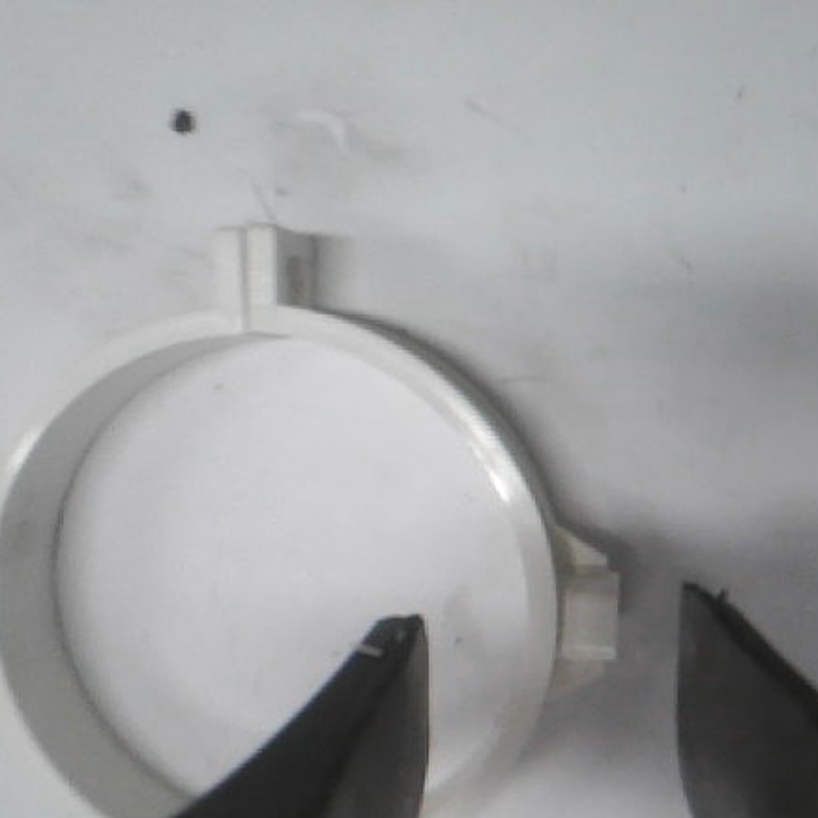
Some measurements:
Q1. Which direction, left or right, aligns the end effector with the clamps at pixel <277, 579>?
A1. left

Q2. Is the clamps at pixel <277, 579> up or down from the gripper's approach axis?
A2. down

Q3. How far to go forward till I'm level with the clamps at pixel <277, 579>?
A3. 7.8 cm

